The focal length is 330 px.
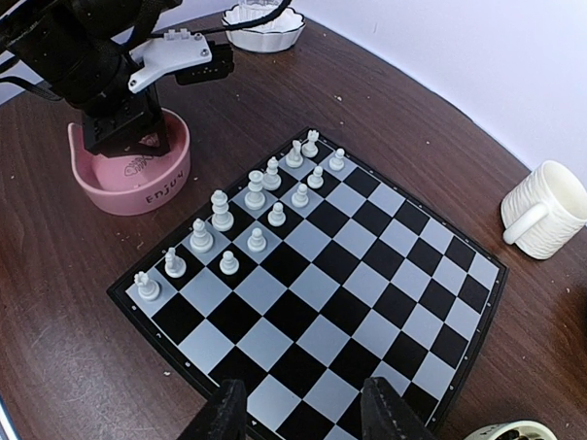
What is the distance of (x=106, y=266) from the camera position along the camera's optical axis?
268 millimetres

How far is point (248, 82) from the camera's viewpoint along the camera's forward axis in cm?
44.1

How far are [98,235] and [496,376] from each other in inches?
16.15

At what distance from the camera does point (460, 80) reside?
0.48 metres

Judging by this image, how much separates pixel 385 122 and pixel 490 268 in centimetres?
23.8

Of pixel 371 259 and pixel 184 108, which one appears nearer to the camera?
pixel 371 259

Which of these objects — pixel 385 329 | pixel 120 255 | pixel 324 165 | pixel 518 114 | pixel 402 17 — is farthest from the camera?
pixel 402 17

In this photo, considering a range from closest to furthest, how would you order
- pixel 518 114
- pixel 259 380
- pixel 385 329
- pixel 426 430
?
pixel 426 430
pixel 259 380
pixel 385 329
pixel 518 114

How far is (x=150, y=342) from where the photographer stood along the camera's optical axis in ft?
0.74

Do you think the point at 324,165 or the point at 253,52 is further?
the point at 253,52

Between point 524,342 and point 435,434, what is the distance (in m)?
0.15

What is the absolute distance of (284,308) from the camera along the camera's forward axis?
0.26 metres

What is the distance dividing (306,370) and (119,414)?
6.06 inches

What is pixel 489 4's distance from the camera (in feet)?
1.20

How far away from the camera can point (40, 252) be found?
0.26 m

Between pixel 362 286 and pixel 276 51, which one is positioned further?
pixel 276 51

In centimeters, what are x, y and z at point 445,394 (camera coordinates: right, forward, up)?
(12.5, 22.7, -14.5)

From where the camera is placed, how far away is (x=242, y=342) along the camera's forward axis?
23.6 centimetres

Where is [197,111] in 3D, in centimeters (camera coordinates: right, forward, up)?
(-12.2, 39.4, 13.8)

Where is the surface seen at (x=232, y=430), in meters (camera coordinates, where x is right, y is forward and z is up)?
(-0.017, 0.076, -0.057)

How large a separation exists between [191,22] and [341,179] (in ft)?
1.54

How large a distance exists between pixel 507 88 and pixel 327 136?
322 millimetres

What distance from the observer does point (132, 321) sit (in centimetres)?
23.1
